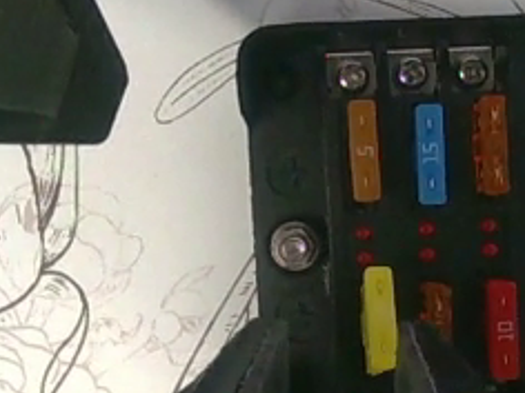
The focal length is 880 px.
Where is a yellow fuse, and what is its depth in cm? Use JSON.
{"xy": [379, 296], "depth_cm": 16.5}
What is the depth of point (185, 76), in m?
0.195
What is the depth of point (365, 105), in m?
0.166
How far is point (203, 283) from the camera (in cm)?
19.7
